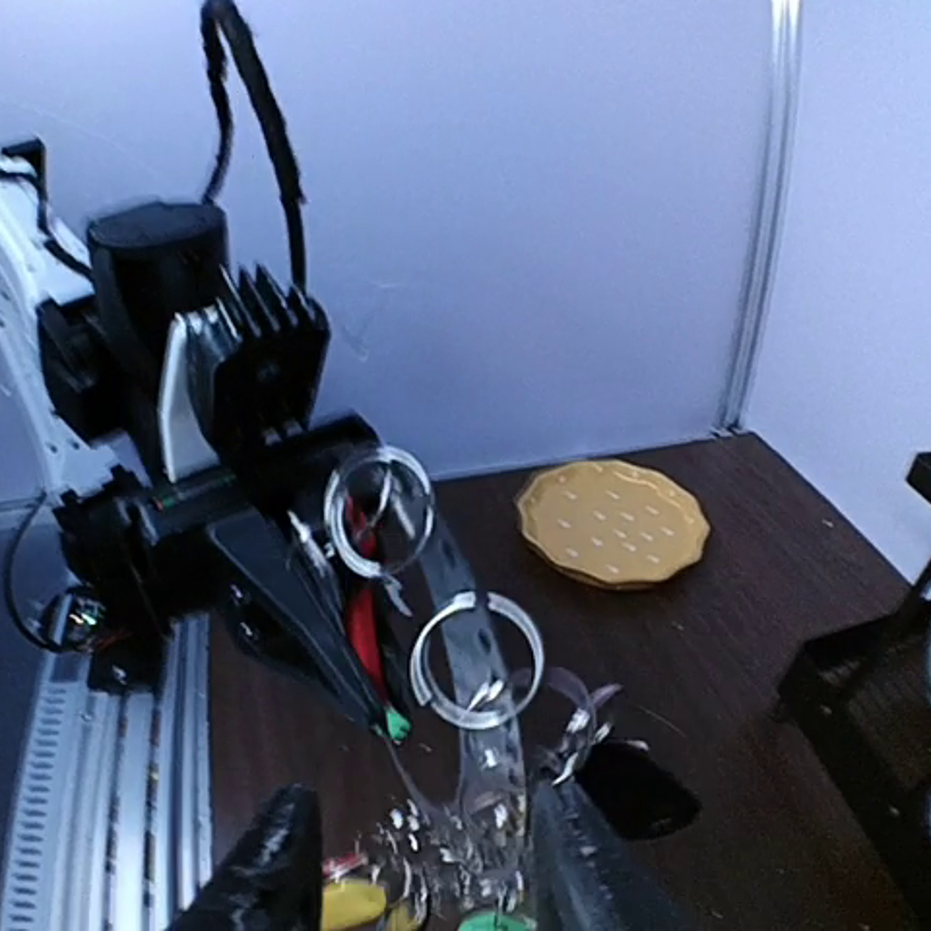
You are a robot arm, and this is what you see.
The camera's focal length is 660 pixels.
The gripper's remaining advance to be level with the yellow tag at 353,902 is 147 mm.
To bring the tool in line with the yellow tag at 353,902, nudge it left.
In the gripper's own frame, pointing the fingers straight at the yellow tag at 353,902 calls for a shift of 40 mm to the left and 305 mm down.
